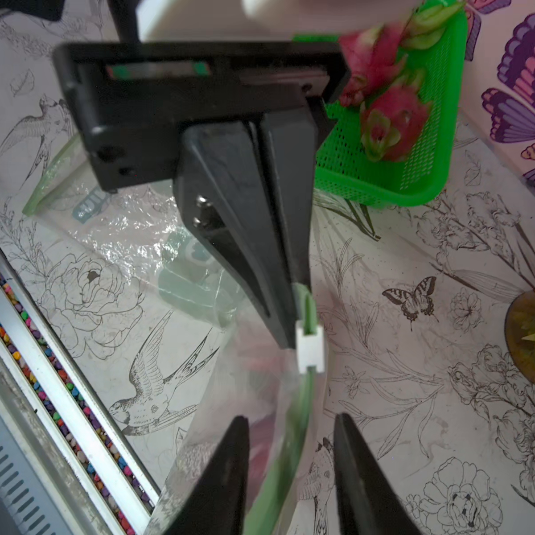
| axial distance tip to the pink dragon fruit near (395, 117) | 39.2 centimetres |
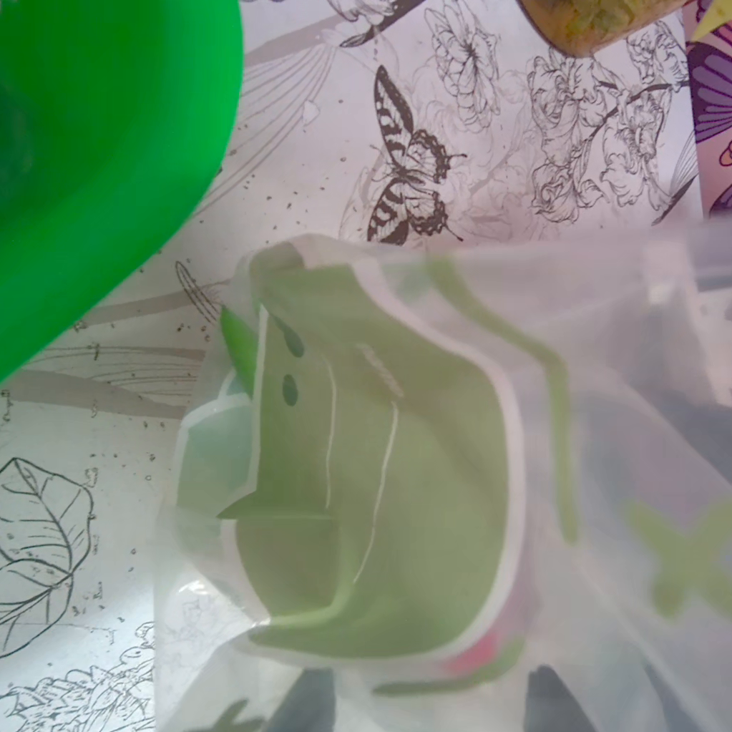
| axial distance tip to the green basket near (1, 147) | 11.3 centimetres |
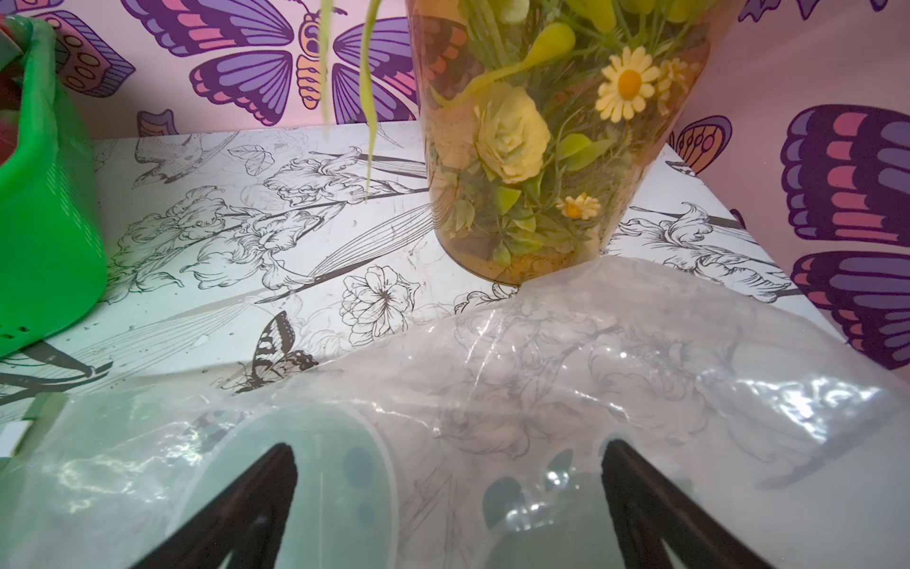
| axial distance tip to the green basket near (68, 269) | 11.4 centimetres |
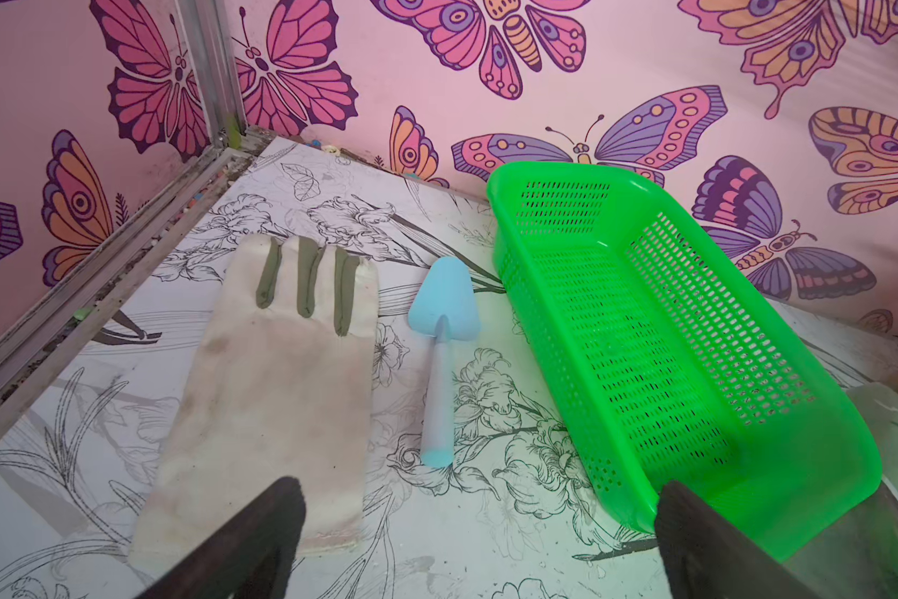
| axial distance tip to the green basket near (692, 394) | 25.4 centimetres |
